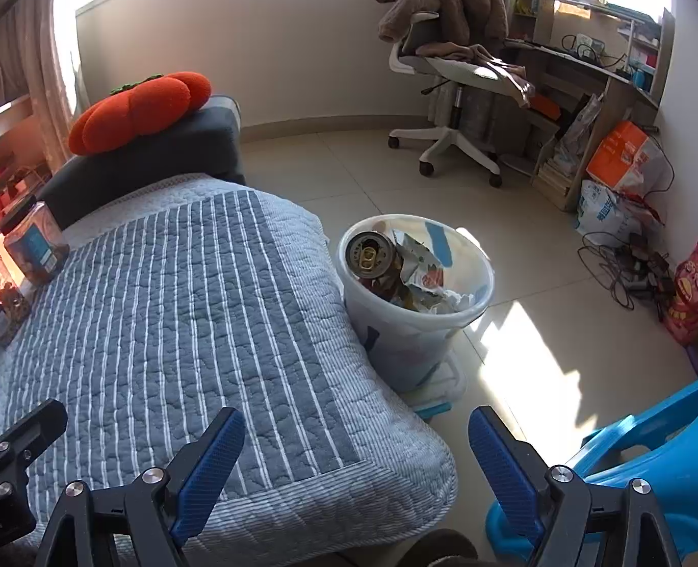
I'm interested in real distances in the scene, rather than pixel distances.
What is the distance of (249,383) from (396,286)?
0.602 feet

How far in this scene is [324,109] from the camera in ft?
5.313

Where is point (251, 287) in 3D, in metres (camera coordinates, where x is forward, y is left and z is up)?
(0.386, 0.124, -0.003)

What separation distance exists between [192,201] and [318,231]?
0.851ft

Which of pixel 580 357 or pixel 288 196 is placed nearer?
pixel 580 357

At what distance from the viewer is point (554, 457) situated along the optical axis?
0.471 meters

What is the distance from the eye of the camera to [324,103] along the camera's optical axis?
1.591 metres

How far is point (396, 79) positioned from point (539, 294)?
1.500 meters

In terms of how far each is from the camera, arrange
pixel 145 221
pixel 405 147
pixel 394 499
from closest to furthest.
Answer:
pixel 394 499
pixel 145 221
pixel 405 147

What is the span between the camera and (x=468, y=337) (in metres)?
0.688

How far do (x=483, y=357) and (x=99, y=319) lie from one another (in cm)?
74.1

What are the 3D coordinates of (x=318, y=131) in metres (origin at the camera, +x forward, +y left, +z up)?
(1.687, 0.181, 0.897)

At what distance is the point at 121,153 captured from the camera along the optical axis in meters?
0.530

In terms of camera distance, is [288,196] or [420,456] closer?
[420,456]

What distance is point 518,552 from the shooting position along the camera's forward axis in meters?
0.307

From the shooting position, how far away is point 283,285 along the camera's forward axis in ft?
1.269

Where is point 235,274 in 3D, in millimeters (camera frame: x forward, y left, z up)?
(402, 151, 15)

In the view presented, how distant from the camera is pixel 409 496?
0.790 feet

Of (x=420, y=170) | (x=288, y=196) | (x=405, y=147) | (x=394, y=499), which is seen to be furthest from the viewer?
(x=405, y=147)

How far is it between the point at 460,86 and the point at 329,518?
1.583 m

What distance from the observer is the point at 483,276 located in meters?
0.377

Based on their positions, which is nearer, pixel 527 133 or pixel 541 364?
pixel 541 364

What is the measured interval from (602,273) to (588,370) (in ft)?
1.736
